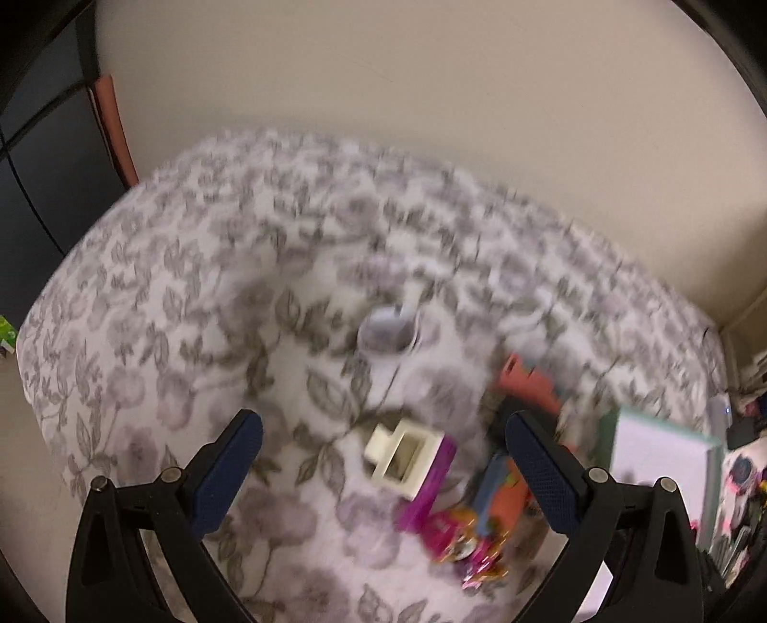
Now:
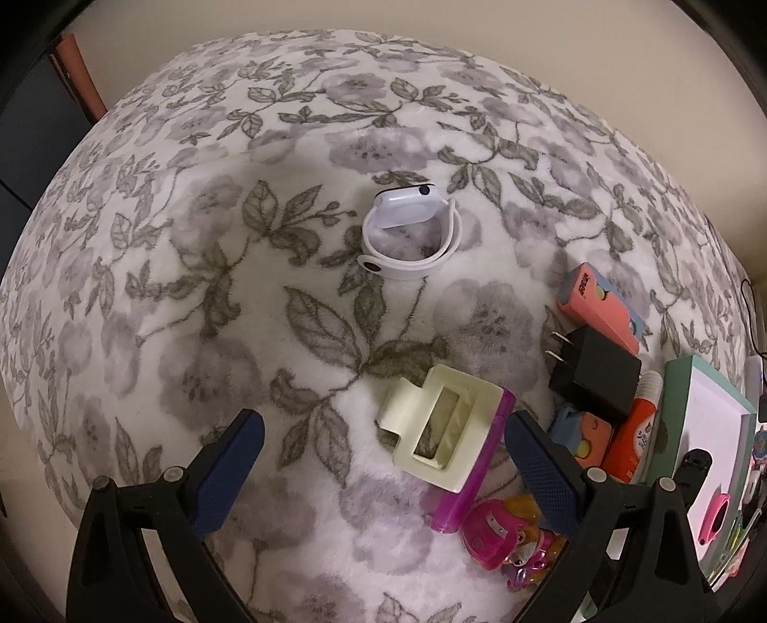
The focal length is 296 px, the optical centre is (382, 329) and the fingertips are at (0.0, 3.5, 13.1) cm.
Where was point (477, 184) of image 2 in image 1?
[440, 297]
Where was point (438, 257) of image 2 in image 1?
[407, 351]
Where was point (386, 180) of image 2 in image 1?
[375, 296]
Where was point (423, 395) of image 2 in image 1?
[392, 438]
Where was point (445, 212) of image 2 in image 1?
[412, 322]
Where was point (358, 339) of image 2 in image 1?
[353, 405]
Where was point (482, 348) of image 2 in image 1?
[436, 413]
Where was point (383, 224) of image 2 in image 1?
[371, 331]
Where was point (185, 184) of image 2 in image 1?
[229, 282]
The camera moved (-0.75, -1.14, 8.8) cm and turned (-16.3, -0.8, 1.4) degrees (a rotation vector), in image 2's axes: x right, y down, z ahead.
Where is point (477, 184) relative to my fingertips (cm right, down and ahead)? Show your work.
Match in image 1: (440, 297)
Lens distortion: too large to triangulate
Depth ≈ 18.6 cm
Right of the camera ≈ 6.8 cm
Down from the camera ≈ -10.4 cm
From the fingertips = (right, down, depth) - fingertips = (6.8, -10.4, 18.6) - (0.0, 3.5, 13.1) = (6.8, -13.9, 5.5) cm
If I closed now, would that point be between the fingertips? no
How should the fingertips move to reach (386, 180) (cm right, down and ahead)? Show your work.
Match in image 1: (375, 296)
Lens distortion: too large to triangulate
Depth ≈ 18.3 cm
Right of the camera ≈ 0.2 cm
Down from the camera ≈ -10.1 cm
From the fingertips = (right, down, depth) - fingertips = (0.2, -10.1, 18.3) - (0.0, 3.5, 13.1) = (0.2, -13.6, 5.2) cm
If I closed now, would that point be between the fingertips? no
